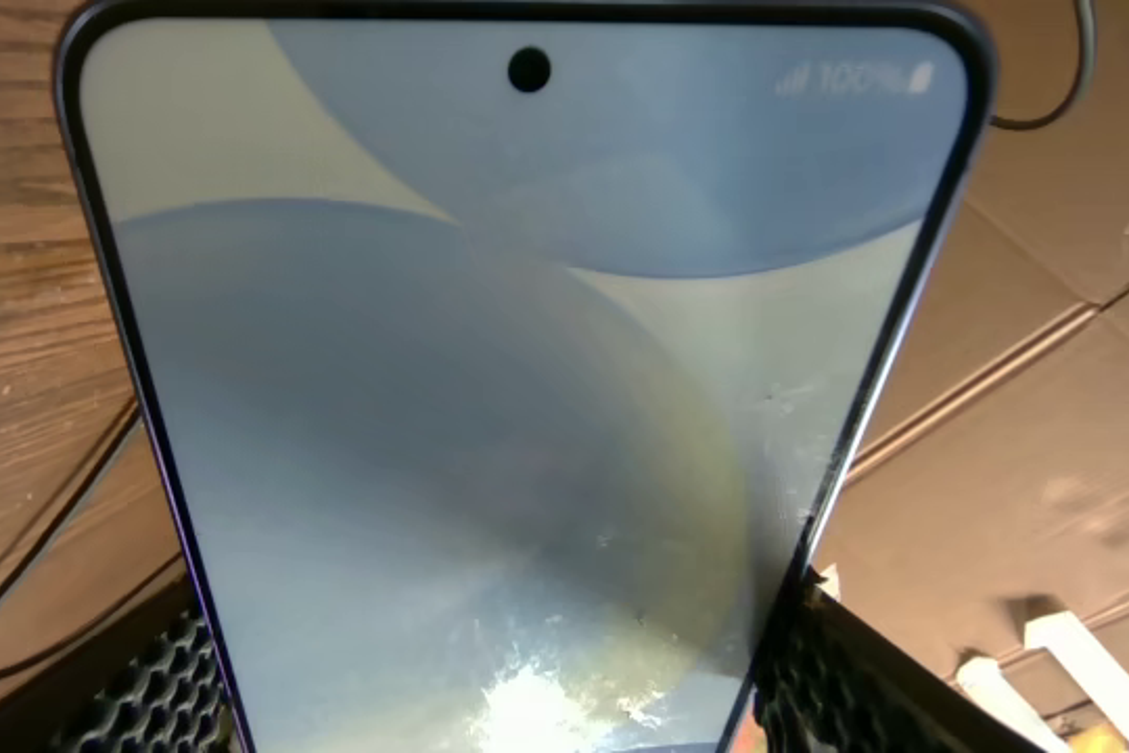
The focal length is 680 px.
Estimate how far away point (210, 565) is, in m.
0.081
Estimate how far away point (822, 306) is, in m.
0.064
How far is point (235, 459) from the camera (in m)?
0.074
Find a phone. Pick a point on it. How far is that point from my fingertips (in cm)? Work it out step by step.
Where the fingertips would meet: at (457, 618), depth ≈ 9.5 cm
Phone: at (523, 398), depth ≈ 7.1 cm
Ahead = object depth - fingertip depth = 7.1 - 9.5 = -2.4 cm
Right of the fingertips ≈ 0.7 cm
Down from the fingertips ≈ -3.2 cm
Straight-line distance = √(ahead² + right² + down²) = √((-2.4)² + 0.7² + (-3.2)²) = 4.1 cm
